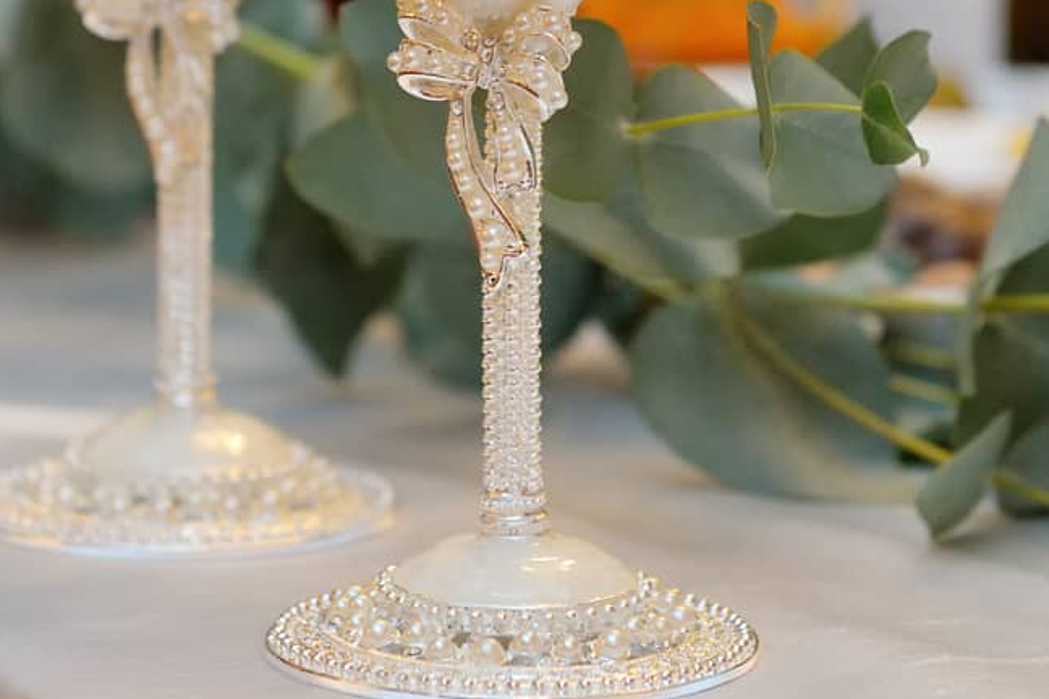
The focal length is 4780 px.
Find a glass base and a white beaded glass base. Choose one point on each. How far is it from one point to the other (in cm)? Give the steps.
Glass base: pixel (510, 628), depth ~ 73.5 cm
White beaded glass base: pixel (509, 70), depth ~ 74.0 cm
Gap across the image ~ 8.6 cm
Depth gap = 74.0 - 73.5 = 0.5 cm
Distance = sqrt(gap across the image**2 + depth gap**2) = sqrt(8.6**2 + 0.5**2) = 8.6 cm
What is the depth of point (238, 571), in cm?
79.6
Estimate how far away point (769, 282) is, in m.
0.86
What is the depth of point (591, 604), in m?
0.74
